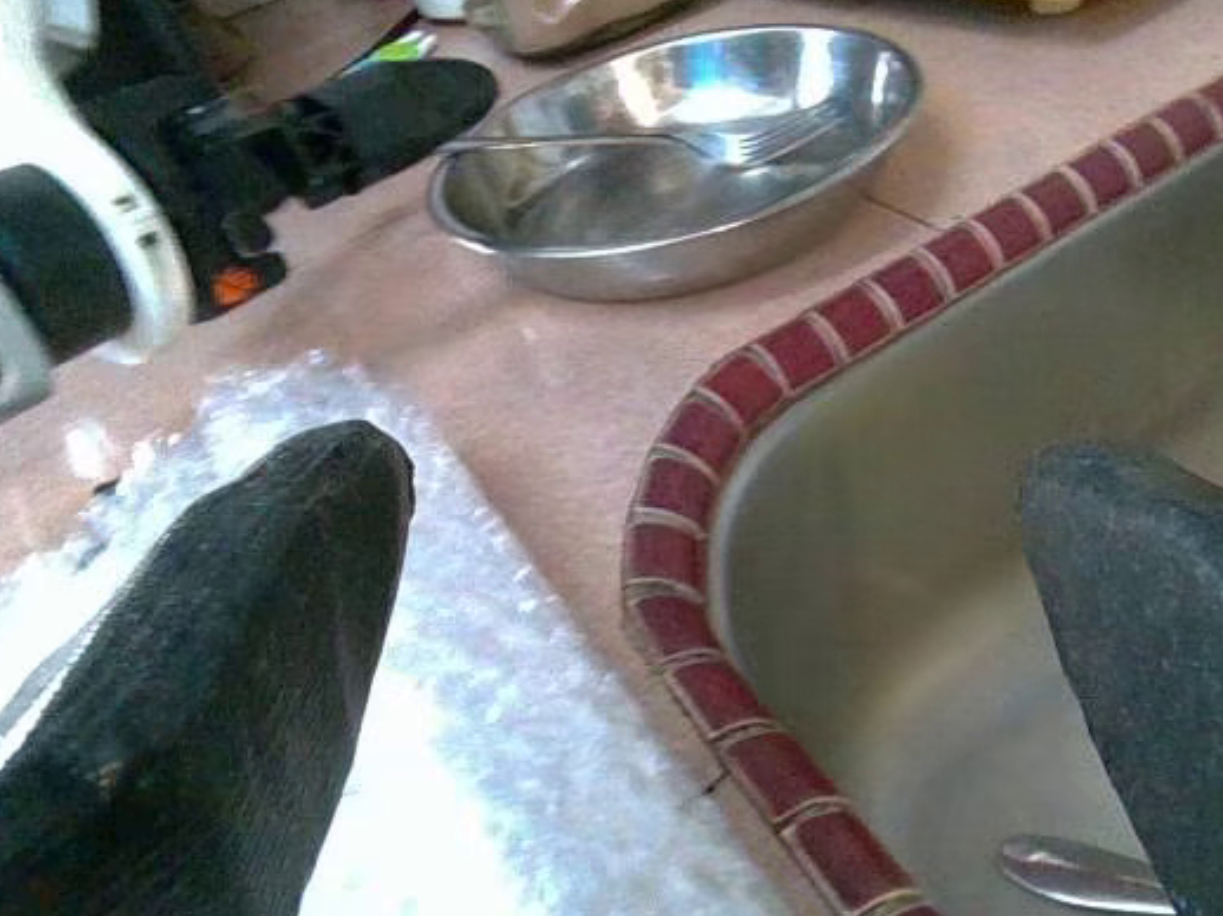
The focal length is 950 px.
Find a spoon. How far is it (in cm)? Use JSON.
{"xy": [1087, 874], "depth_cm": 28.4}
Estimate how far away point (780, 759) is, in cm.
16.5
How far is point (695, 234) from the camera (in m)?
0.26
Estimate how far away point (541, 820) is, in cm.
13.0
